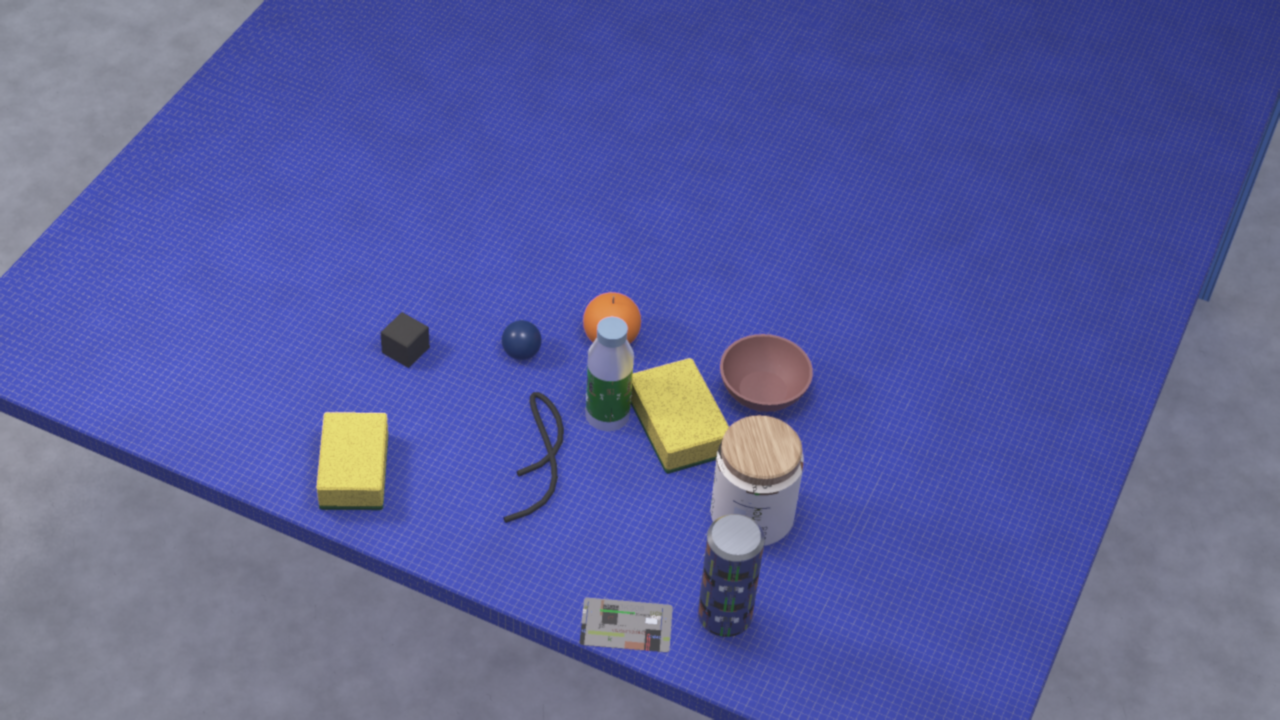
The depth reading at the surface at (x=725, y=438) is 196 cm.
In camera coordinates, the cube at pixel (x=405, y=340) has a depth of 212 cm.
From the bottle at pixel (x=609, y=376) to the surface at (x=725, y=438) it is 15 cm.
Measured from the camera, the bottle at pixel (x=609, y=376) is 204 cm away.
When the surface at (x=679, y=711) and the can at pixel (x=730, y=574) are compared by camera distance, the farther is the surface at (x=679, y=711).
